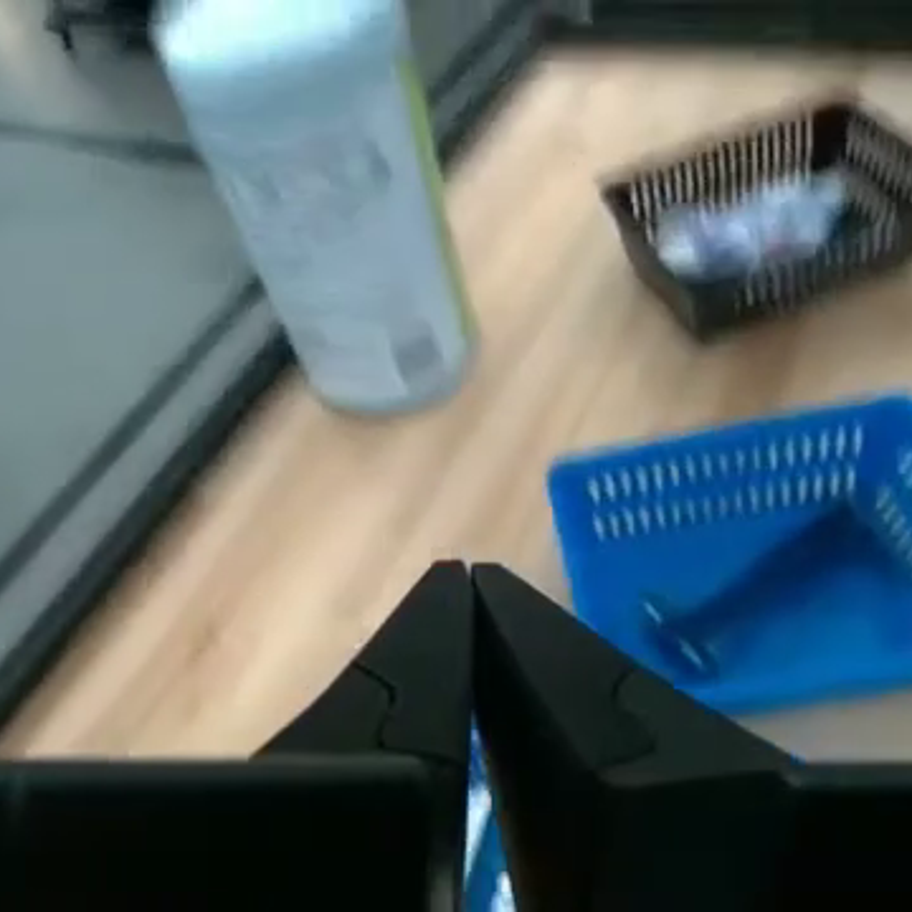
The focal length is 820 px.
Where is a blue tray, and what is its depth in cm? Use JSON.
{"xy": [910, 599], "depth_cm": 33.3}
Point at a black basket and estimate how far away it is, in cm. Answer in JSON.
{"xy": [905, 188], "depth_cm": 44.0}
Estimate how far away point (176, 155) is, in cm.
260.7
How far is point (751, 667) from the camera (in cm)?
33.2
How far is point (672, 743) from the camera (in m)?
0.06
